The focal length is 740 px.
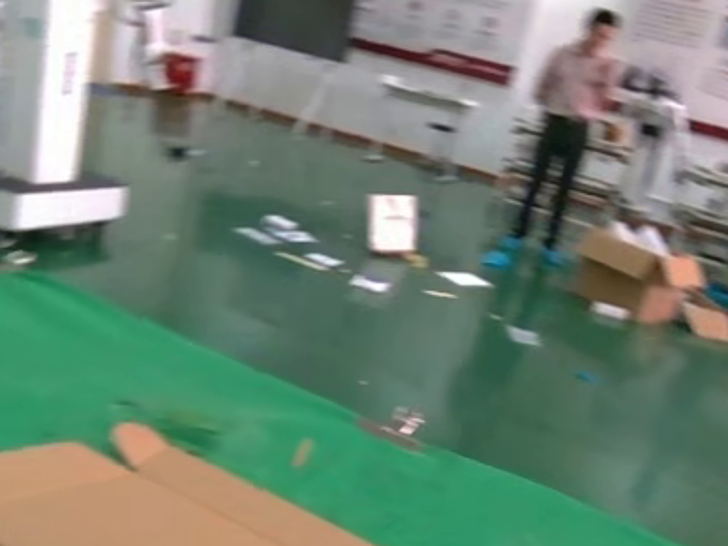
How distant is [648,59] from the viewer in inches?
206.79

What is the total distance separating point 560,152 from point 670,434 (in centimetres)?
189.9

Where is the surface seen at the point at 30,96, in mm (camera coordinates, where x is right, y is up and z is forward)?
(-1286, 679, 2917)

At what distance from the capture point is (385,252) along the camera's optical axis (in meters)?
4.311

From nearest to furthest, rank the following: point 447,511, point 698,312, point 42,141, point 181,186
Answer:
1. point 447,511
2. point 42,141
3. point 698,312
4. point 181,186

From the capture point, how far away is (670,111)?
4.996 metres

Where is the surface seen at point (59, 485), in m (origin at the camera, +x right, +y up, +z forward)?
(-0.206, -0.144, 0.493)

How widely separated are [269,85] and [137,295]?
3.720 meters

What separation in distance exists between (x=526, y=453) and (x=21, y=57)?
2384 mm

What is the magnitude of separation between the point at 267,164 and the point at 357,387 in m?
3.396

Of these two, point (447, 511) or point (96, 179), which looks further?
point (96, 179)

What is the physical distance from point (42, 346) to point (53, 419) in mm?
140

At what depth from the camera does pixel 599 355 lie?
11.279ft

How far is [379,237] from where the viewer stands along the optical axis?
4.304 m

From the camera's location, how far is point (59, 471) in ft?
1.689

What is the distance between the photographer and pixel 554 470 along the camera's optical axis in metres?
2.341

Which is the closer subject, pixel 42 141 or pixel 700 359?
pixel 42 141

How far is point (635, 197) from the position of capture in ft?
16.994

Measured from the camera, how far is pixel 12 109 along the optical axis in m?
2.977

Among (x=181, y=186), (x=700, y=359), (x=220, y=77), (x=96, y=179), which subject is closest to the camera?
(x=96, y=179)

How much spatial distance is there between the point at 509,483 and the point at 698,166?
4920 millimetres

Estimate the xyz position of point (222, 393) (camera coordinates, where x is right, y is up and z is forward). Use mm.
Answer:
(-141, -120, 732)

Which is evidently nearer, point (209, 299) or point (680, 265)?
point (209, 299)
